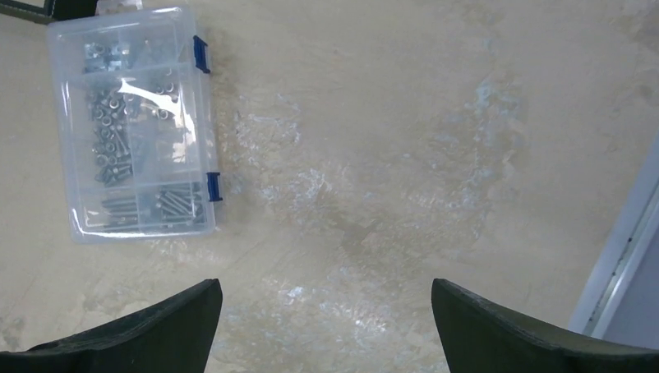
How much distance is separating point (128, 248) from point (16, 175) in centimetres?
14.4

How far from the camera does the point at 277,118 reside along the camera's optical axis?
0.344 metres

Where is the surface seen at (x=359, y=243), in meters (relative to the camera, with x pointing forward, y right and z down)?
(0.342, 0.029, 0.055)

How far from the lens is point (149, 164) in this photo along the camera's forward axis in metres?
0.333

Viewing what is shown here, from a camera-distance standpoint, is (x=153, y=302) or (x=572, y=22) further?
(x=153, y=302)

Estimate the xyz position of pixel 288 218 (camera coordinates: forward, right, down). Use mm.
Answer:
(347, -40, 31)

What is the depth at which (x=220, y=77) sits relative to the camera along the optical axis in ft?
1.139

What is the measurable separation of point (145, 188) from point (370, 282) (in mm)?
232

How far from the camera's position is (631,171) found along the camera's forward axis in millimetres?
316

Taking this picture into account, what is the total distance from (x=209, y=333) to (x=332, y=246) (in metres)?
0.222

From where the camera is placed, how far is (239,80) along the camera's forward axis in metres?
0.345

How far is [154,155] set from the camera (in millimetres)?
331

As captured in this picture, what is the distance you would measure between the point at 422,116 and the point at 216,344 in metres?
0.305

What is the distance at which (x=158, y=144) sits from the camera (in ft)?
1.077

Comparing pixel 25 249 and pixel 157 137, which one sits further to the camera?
pixel 25 249

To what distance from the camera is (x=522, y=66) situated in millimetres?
321

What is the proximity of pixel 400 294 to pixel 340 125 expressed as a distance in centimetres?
17.1

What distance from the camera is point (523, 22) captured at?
1.047 ft

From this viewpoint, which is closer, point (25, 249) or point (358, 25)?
point (358, 25)

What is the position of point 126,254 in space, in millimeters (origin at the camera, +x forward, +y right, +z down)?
(365, -210, 70)

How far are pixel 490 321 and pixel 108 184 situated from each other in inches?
13.91
